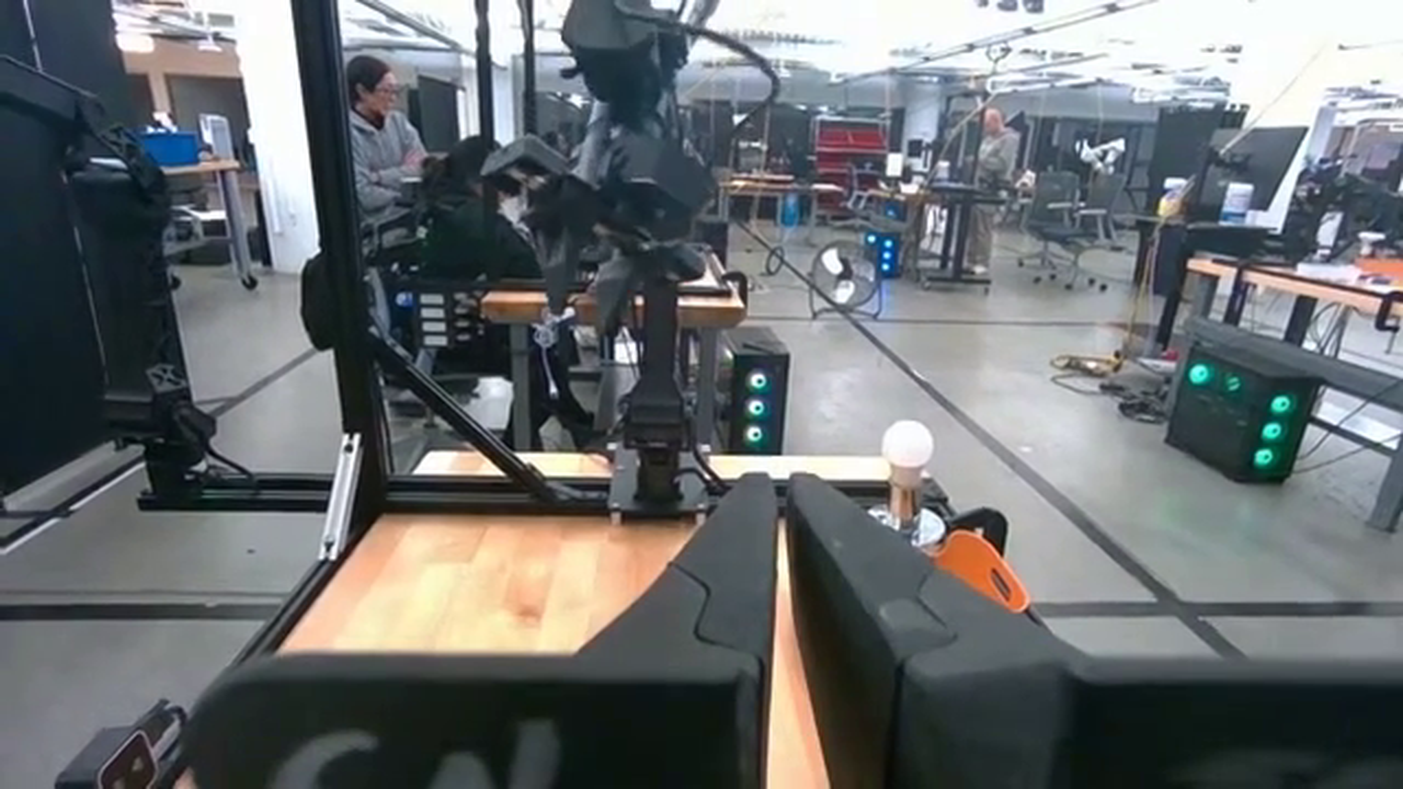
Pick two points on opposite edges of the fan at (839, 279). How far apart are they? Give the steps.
Physical size ≈ 52.2 cm
Opposite edges: (810, 279), (875, 279)
Apparent size = 875 − 810 = 65 px
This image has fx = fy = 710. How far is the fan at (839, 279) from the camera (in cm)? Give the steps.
Depth = focal length × physical size / apparent size = 710 × 52.2 / 65 = 570.2 cm
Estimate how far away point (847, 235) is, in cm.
558.3
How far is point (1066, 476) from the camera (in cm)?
316.4
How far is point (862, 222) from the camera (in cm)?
552.3
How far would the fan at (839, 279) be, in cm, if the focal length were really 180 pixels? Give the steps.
Depth = focal length × physical size / apparent size = 180 × 52.2 / 65 = 144.6 cm
